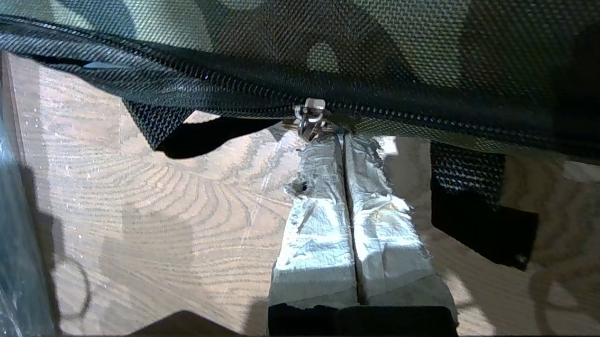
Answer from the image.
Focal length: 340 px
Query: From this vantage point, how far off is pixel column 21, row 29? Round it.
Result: 13 cm.
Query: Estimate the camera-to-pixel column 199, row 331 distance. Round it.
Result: 38 cm.
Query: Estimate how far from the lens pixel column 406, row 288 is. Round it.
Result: 7 cm.
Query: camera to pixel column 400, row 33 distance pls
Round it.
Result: 8 cm.
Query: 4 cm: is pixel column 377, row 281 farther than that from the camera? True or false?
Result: True.
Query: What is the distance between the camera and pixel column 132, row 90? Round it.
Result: 13 cm.
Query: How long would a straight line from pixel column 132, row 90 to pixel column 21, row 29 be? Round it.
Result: 5 cm.
